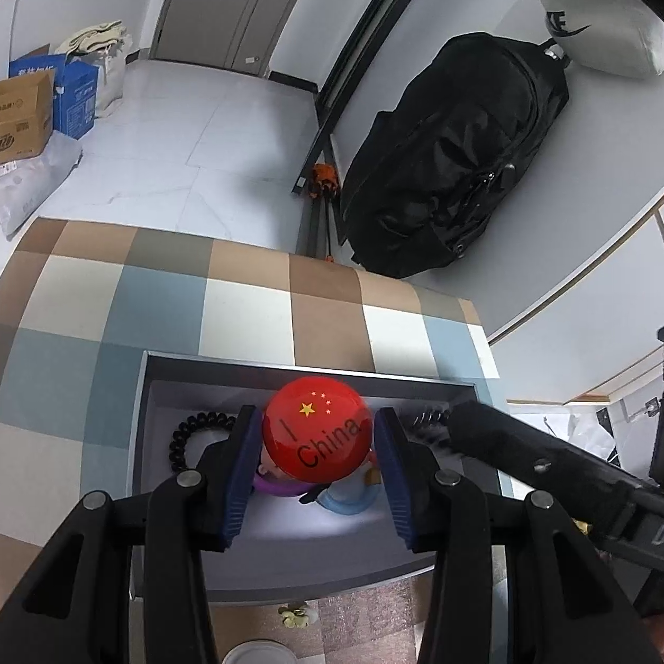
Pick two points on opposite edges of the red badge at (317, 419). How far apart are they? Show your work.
True span: about 4.1 cm
Edges: (317, 376), (317, 482)
Span in the image = 482 - 376 = 106 px
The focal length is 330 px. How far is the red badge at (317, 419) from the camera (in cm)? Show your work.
Distance = focal length * true span / span in the image = 330 * 4.1 / 106 = 12.8 cm
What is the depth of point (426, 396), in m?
0.186
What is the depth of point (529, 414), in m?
0.940
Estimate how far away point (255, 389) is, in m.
0.154
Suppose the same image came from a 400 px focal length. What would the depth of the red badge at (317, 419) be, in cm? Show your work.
Distance = focal length * true span / span in the image = 400 * 4.1 / 106 = 15.5 cm
